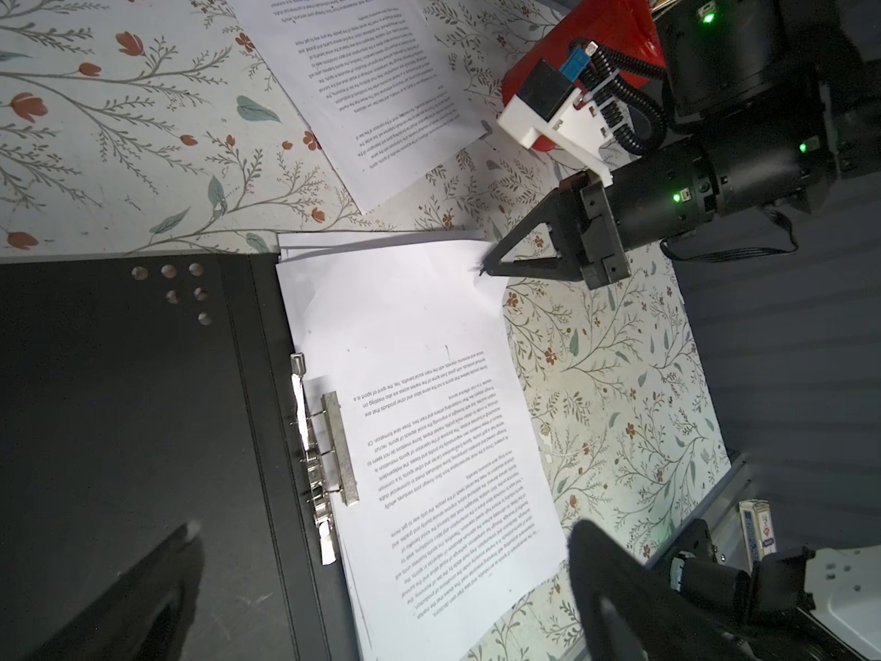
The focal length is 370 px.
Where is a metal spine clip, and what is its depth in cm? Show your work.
Pixel: (335, 458)
Edge pixels: (302, 460), (348, 451)
Size in the image = √((348 - 302)² + (460 - 451)²) = 47 px
Real size ≈ 3.2 cm
Depth = focal length · real size / size in the image = 370 · 3.2 / 47 = 25.2 cm
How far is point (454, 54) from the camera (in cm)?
41.4
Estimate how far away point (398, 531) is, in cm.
27.5
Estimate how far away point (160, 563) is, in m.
0.078
